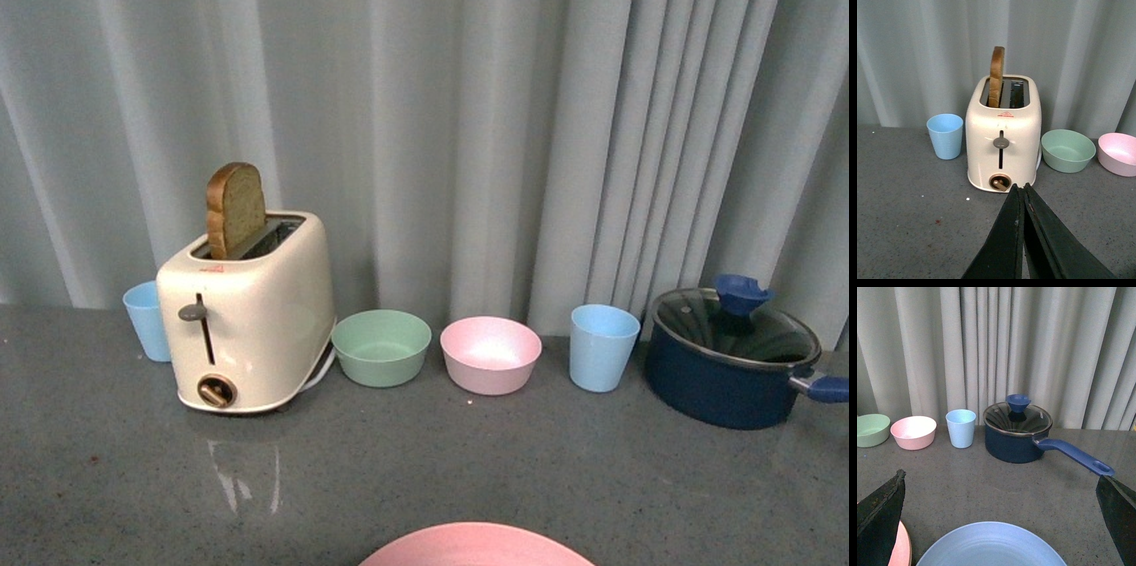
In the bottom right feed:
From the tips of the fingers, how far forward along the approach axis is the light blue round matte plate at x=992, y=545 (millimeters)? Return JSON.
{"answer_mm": 145}

